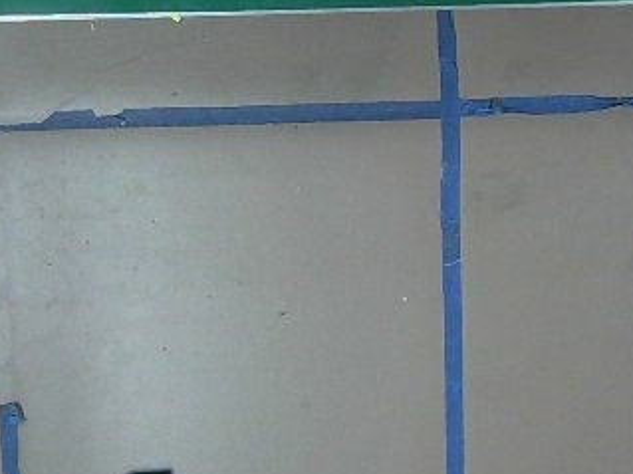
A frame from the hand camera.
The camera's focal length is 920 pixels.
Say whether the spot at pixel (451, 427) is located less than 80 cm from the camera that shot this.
yes

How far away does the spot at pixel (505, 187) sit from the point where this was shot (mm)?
496

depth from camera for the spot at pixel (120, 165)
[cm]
50.7

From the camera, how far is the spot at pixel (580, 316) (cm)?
50.8

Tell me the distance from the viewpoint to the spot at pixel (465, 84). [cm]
48.7

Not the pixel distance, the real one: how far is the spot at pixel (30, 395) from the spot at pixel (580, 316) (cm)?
30.9

